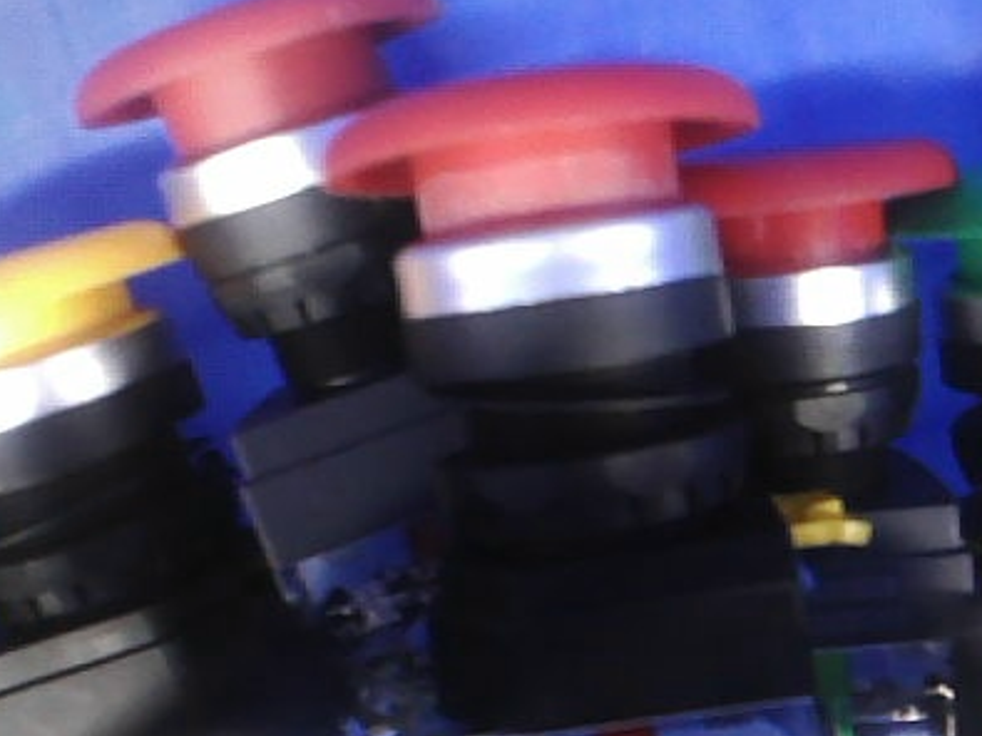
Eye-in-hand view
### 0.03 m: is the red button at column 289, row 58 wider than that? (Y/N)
N

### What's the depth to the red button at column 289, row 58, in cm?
11.8

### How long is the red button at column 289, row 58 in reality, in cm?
3.6

